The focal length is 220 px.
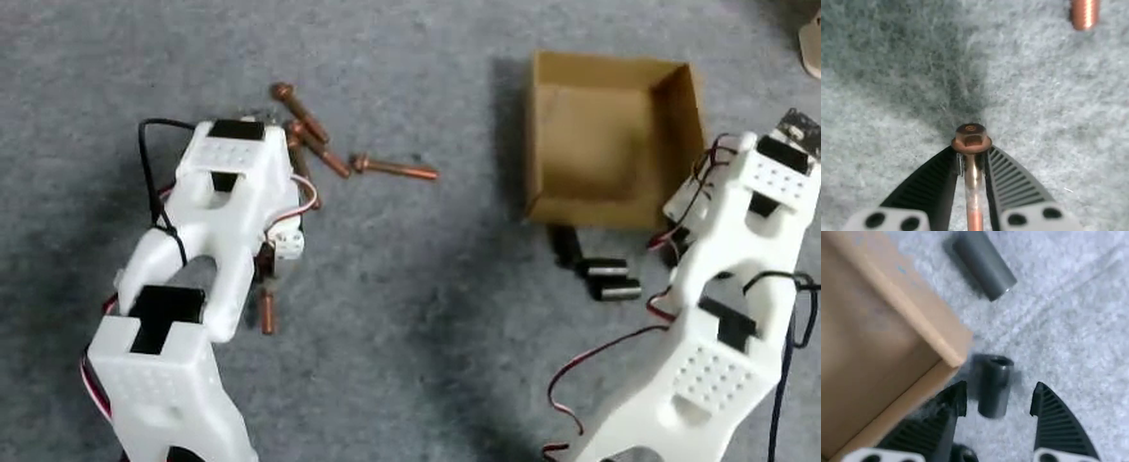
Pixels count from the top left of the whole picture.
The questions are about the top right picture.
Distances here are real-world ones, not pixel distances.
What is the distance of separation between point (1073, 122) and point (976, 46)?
6.5 cm

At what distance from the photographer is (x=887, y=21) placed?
92 millimetres

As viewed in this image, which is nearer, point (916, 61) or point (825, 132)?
point (916, 61)

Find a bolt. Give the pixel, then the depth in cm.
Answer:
(971, 139), 11.1 cm

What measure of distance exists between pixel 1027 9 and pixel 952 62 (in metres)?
0.039

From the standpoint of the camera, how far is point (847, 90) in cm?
11.4

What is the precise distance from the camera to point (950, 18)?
0.294 ft

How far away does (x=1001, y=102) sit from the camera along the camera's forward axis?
0.112m

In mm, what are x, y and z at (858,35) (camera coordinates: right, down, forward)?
(-52, -35, 97)

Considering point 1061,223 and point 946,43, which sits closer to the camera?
point 1061,223

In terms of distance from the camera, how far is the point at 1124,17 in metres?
0.085

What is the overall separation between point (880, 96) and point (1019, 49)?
2.93 inches

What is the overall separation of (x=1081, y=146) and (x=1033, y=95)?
0.045m

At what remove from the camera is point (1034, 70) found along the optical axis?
0.100 meters

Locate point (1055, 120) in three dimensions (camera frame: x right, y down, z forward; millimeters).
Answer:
(43, 3, 115)

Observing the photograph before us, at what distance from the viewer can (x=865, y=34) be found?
9.6cm

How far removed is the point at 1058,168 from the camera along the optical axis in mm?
136
